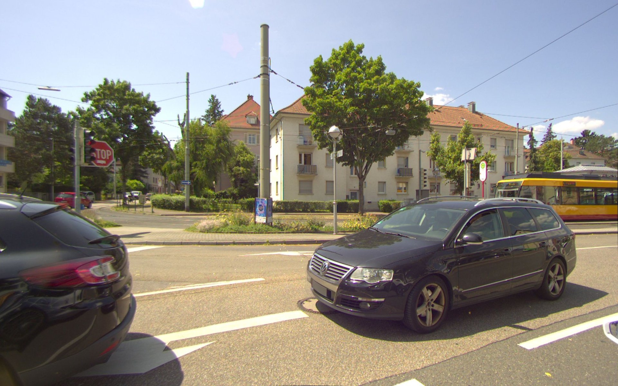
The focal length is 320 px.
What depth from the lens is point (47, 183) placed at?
147 ft

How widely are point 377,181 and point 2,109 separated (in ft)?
139

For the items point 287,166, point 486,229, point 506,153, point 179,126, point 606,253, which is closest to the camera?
point 486,229

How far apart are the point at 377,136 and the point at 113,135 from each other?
91.2 ft

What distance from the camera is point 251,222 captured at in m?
11.9

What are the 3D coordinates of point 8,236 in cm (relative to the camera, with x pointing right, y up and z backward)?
(-194, -26, -203)

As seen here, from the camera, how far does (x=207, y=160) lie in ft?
95.2

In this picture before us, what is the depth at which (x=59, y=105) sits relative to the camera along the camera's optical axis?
4650 centimetres

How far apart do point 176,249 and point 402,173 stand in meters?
32.2

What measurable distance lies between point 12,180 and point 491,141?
66.5 meters

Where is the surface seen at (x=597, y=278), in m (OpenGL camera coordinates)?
(5.43, -1.52, -6.00)

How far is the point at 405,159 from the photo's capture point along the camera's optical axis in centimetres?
3814

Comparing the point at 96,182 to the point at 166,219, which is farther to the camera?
the point at 96,182

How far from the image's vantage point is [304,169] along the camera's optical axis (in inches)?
1311

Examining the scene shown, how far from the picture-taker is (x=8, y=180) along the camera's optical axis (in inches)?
1734

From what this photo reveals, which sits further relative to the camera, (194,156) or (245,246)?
(194,156)

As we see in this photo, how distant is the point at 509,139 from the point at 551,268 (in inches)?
1796

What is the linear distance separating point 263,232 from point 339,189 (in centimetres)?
2492

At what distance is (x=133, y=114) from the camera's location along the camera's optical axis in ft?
109

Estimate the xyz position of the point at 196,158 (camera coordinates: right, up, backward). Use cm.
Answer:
(-1071, 336, -2959)

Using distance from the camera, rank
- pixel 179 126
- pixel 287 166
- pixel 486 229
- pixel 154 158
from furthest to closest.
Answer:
pixel 154 158 > pixel 287 166 > pixel 179 126 > pixel 486 229

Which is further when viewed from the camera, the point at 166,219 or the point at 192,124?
the point at 192,124

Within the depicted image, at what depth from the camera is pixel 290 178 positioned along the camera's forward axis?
3358 cm
